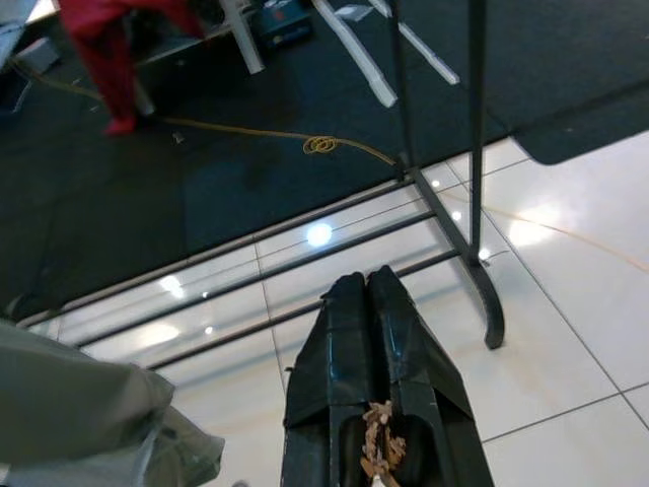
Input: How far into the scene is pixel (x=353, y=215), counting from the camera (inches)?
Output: 40.1 inches
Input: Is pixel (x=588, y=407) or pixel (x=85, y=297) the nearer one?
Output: pixel (x=588, y=407)
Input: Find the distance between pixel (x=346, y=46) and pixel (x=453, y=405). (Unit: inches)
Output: 62.9 inches
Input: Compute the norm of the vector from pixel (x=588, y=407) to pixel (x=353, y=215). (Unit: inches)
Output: 23.7 inches
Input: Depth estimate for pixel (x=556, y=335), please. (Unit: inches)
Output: 29.4 inches
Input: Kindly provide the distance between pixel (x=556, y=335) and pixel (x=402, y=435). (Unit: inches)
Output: 32.0 inches
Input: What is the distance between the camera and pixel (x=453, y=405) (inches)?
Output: 2.6 inches
